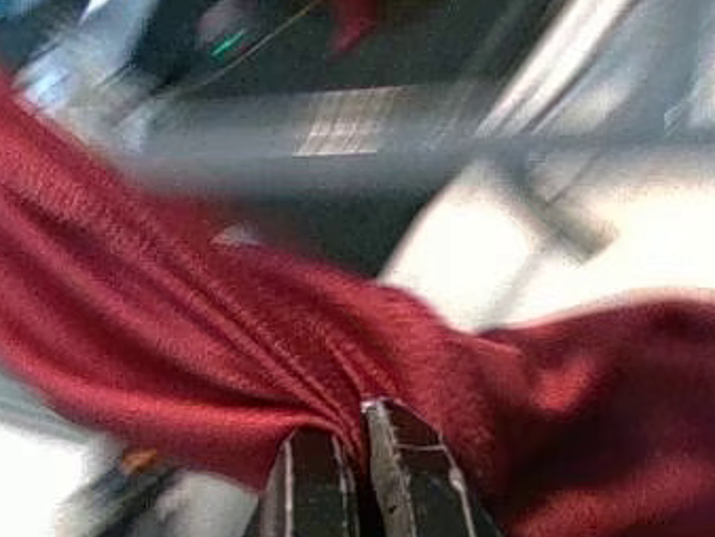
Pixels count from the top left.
Question: Quick one: depth of the spot at (491, 423)? Answer in cm. Return JSON.
Answer: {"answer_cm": 11.3}

Question: Estimate how far the spot at (282, 519) lies from the spot at (62, 244) in the physical scene. Answer in cm. Return JSON.
Answer: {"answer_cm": 5.9}

Question: What's the camera depth reading for the spot at (413, 339)? Answer in cm. Return JSON.
Answer: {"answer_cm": 11.3}

Question: If you stretched a string from the spot at (610, 430) straight to the spot at (413, 339), how long would it be? Answer in cm. Return JSON.
Answer: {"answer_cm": 3.4}

Question: What's the distance from my viewpoint to the spot at (282, 519)? Answer in cm. Return JSON.
Answer: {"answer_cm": 7.9}

Question: What's the distance to the spot at (62, 244) from the camera position? Answer in cm. Return JSON.
Answer: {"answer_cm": 11.8}

